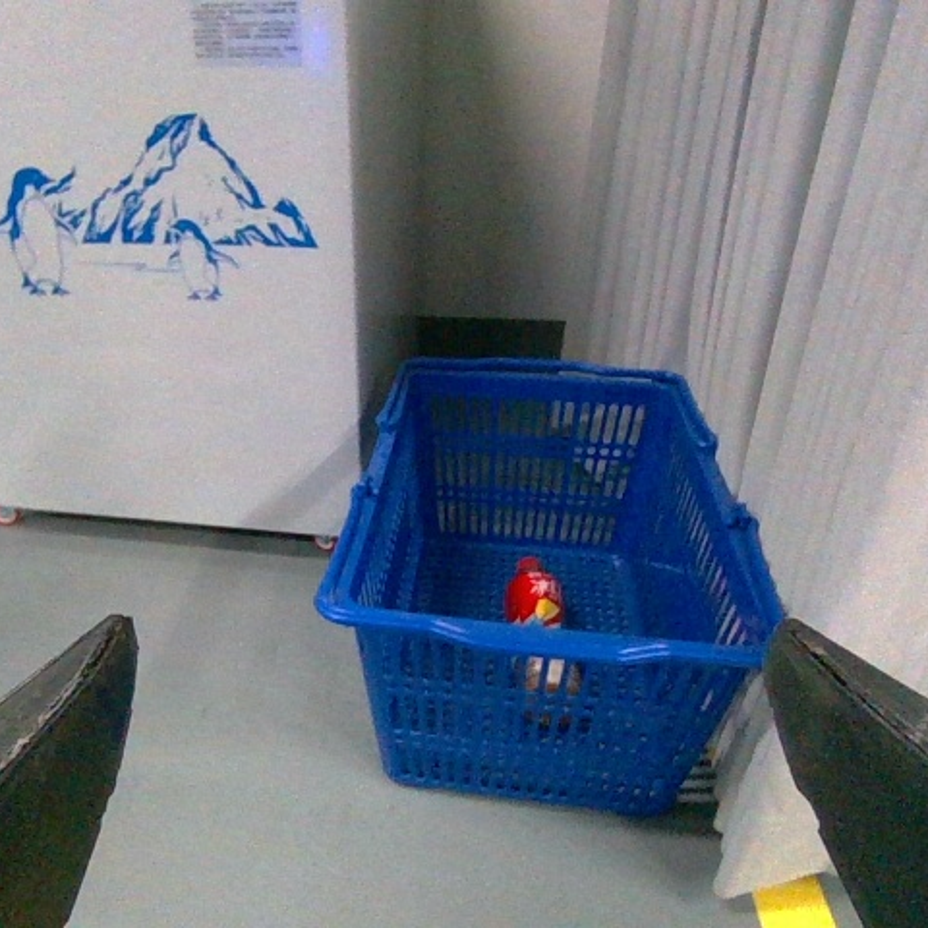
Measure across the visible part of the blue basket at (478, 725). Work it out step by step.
Actual span ≈ 32.4 cm
Edges: (337, 552), (782, 613)
Span in pixels = sqrt((782 - 337)^2 + (613 - 552)^2) = 449 px
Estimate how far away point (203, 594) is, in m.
0.88
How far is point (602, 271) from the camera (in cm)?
111.5
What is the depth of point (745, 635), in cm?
55.1
